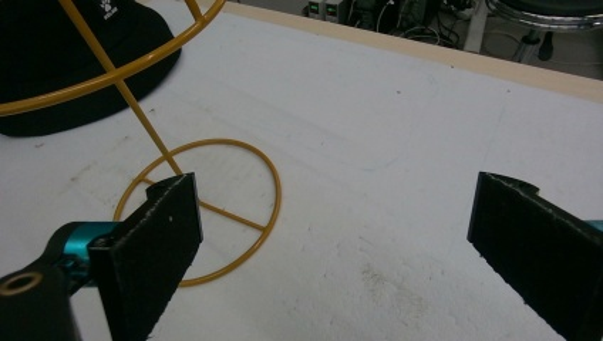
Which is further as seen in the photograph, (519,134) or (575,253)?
(519,134)

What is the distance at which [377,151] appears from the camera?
308mm

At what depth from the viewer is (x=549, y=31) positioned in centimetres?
81.3

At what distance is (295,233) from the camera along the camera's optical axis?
0.26 metres

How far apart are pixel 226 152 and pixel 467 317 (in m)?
0.26

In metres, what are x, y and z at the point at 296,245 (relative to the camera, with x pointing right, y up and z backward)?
(-0.004, -0.062, -0.254)

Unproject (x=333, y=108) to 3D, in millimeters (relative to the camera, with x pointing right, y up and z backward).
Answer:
(37, 70, -355)

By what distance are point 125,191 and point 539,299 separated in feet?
1.08

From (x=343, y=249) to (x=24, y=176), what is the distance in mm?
356

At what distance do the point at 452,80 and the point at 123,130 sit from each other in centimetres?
40.0

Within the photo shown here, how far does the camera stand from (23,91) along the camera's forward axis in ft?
1.29

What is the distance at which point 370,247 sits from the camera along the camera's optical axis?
0.25 meters

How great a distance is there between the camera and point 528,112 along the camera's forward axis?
0.32 meters

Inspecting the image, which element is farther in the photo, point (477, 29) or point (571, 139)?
point (477, 29)

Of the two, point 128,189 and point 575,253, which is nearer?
point 575,253

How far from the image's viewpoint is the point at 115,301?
2.35 inches

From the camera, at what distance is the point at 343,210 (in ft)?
0.89

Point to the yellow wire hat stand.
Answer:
[206, 206]
